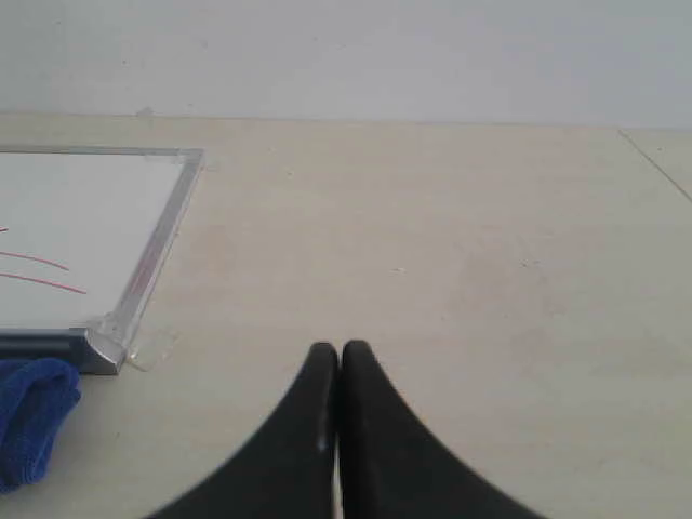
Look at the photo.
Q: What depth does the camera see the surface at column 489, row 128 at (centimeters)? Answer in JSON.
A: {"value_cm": 66.4}
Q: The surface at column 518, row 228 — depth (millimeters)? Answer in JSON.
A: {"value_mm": 483}
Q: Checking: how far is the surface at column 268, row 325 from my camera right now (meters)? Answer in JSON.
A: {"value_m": 0.373}
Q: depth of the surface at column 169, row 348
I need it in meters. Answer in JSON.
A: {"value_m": 0.354}
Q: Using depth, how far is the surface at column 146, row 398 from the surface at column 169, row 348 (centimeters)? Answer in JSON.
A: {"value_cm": 4.0}
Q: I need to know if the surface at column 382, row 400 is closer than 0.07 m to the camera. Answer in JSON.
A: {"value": false}
